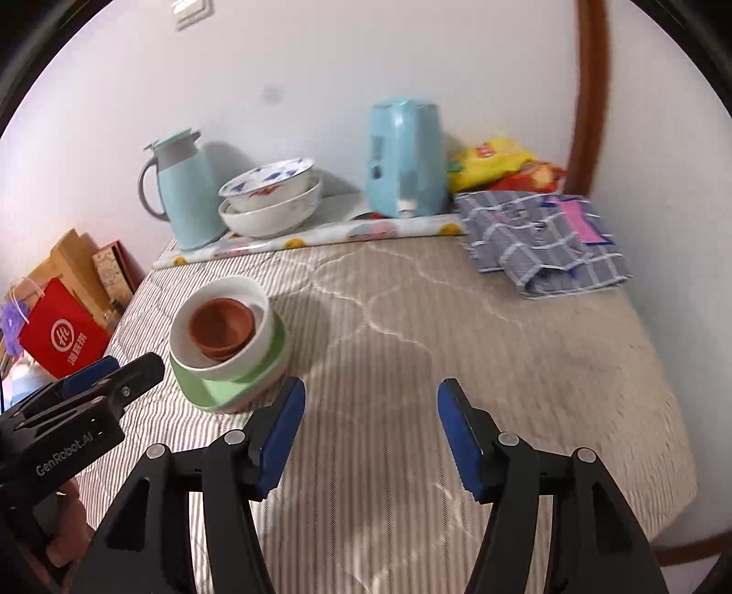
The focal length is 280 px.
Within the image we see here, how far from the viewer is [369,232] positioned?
0.421 m

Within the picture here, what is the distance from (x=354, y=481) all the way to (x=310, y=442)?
0.182 ft

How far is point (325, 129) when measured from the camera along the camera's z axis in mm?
467

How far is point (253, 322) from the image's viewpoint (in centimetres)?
27.3

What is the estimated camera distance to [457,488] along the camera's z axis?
20.2cm

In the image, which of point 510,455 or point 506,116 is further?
point 506,116

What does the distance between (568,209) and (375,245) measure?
0.332 meters

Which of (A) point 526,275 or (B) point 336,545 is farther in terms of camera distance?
(A) point 526,275

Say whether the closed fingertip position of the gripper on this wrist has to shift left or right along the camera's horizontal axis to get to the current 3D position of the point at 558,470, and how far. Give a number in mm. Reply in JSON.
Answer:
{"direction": "right", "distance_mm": 56}

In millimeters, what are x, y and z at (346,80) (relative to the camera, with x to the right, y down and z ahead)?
(-49, -433, 393)

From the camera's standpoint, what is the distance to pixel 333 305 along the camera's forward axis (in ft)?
1.158

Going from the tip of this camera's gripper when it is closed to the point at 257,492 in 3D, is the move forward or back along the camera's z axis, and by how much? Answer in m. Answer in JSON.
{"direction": "back", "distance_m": 0.067}

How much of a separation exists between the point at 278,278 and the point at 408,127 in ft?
0.922

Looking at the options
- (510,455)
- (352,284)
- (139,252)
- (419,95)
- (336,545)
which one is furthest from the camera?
(139,252)

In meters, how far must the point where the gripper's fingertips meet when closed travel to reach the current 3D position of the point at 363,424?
0.140

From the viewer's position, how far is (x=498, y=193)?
0.381 m

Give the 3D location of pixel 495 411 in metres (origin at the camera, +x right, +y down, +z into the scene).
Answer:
(0.120, 0.097, 0.244)

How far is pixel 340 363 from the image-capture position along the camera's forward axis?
0.297m

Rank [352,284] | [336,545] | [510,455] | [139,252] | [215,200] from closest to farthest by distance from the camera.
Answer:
1. [510,455]
2. [336,545]
3. [352,284]
4. [215,200]
5. [139,252]

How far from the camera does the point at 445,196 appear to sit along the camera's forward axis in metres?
0.451

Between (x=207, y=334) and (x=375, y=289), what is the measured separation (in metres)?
0.213

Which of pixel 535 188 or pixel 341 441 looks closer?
pixel 341 441

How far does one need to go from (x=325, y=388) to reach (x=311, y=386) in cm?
1.5

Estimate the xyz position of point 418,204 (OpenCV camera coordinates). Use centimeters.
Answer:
(7.4, -17.3, 42.7)

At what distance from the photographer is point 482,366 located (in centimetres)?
27.9

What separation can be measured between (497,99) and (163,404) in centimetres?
76.7

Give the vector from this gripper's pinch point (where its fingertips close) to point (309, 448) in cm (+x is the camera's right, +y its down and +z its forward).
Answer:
(-6.0, 9.1, 10.8)
